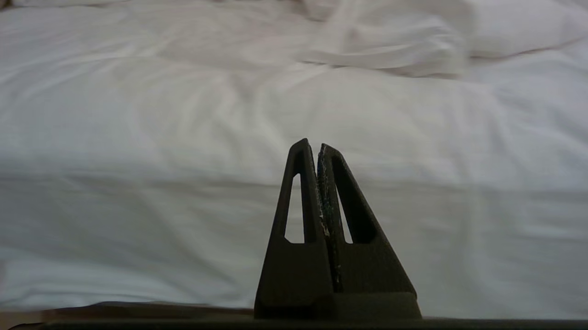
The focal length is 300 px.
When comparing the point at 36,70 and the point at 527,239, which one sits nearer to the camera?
the point at 527,239

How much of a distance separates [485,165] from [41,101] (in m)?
0.48

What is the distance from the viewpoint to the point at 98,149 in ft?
1.01

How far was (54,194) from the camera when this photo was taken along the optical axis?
1.102 ft

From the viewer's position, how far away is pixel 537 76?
35.1 centimetres

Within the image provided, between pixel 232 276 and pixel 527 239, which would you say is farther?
pixel 232 276

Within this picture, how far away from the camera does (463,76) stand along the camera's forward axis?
1.173 ft

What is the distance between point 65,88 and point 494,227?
1.633 feet

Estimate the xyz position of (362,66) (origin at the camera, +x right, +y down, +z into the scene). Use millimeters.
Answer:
(83, -124, 364)

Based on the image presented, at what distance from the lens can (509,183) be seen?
282 mm

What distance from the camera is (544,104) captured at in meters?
0.32

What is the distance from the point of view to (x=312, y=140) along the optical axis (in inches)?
11.83

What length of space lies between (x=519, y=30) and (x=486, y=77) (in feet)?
0.23

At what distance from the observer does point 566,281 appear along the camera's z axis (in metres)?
0.31

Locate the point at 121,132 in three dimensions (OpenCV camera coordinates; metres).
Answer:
(-0.183, -0.037, 0.313)

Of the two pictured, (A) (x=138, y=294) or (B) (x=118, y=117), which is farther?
(A) (x=138, y=294)

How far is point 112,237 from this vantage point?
0.38 m

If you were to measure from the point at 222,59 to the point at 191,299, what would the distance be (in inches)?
13.17

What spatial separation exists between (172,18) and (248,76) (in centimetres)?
30.1

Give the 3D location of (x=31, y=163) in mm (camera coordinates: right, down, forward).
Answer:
(-280, -4, 316)

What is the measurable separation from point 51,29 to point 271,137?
0.49m
